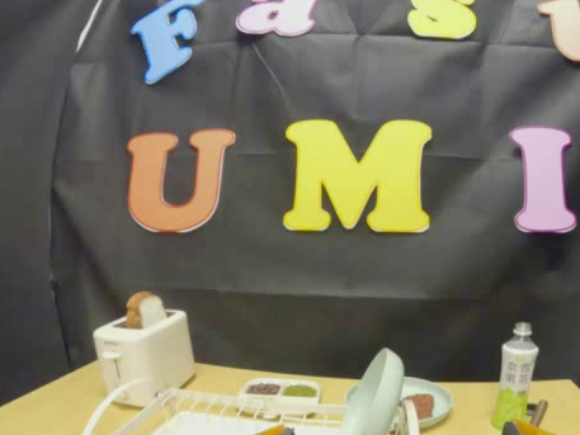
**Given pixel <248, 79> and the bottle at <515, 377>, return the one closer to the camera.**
I'd say the bottle at <515, 377>.

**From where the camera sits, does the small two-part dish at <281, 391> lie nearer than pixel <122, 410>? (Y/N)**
N

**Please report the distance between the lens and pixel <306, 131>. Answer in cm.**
The camera is 97.5 centimeters from pixel <306, 131>.

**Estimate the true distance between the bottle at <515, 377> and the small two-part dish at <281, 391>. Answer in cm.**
Approximately 43.9 centimeters.

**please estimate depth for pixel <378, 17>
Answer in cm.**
It's 97.1 centimeters away.

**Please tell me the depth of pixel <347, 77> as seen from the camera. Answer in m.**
Roughly 0.969 meters from the viewpoint.

